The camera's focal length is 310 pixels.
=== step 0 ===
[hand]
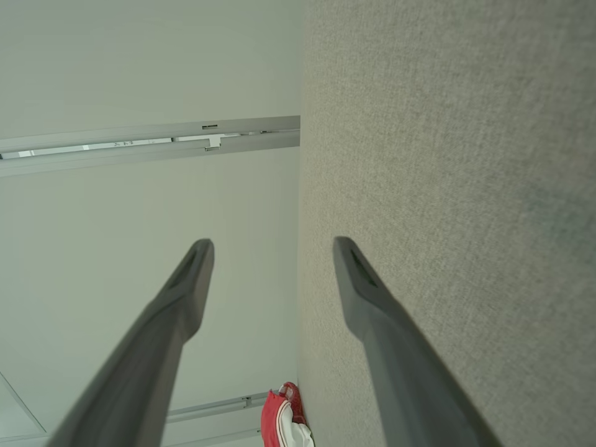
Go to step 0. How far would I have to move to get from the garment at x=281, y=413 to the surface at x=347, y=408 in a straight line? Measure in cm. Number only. 32.0
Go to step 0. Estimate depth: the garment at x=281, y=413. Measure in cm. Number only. 56.1
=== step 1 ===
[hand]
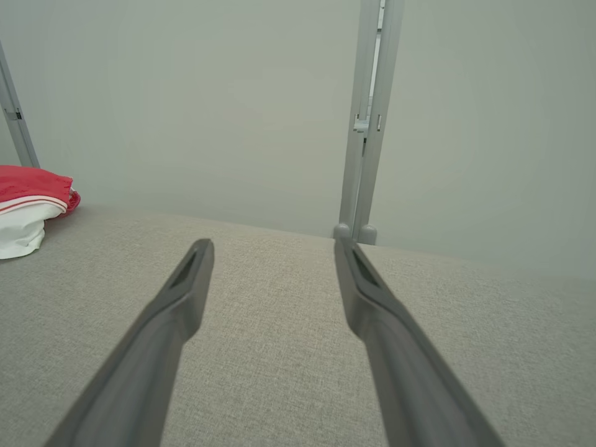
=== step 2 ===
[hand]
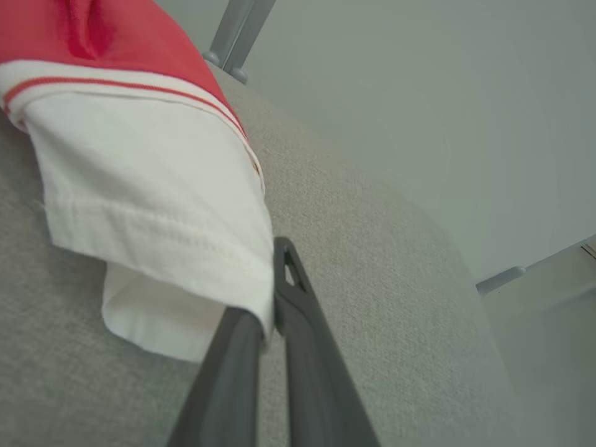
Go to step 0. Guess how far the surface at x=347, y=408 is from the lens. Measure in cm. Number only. 30.1
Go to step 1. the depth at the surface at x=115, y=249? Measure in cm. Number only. 38.2
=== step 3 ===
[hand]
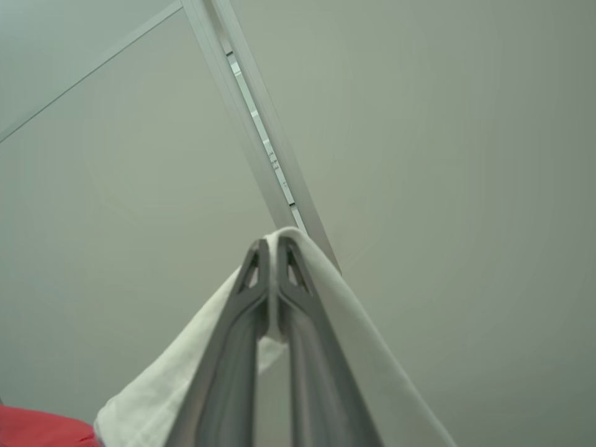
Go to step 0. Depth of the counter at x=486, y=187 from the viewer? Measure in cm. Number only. 12.8
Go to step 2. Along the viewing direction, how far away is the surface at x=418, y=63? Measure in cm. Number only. 56.4
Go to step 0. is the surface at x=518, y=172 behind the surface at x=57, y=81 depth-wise No.
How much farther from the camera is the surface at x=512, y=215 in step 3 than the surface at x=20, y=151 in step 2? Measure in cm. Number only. 31.0
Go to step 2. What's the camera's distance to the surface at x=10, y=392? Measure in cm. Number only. 9.1
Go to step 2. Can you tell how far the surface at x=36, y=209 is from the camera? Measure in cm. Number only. 12.3
